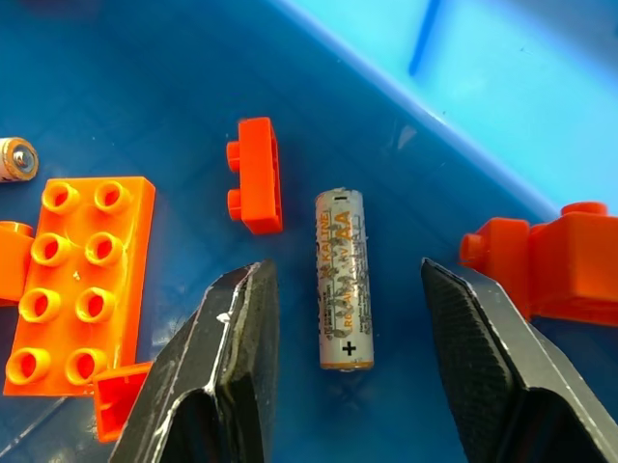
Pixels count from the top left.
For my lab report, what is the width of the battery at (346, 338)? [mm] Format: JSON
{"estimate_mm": 13}
